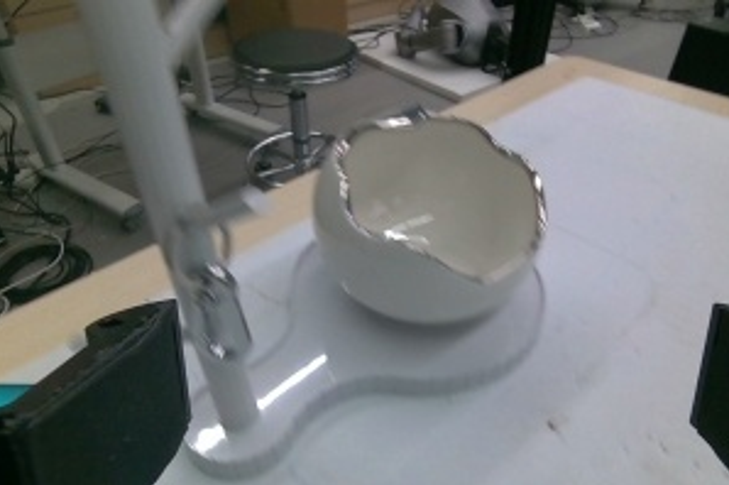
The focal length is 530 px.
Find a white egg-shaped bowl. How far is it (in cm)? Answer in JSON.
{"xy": [426, 194], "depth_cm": 34.6}
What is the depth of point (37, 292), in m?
1.255
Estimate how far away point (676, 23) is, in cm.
298.6
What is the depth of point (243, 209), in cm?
16.3
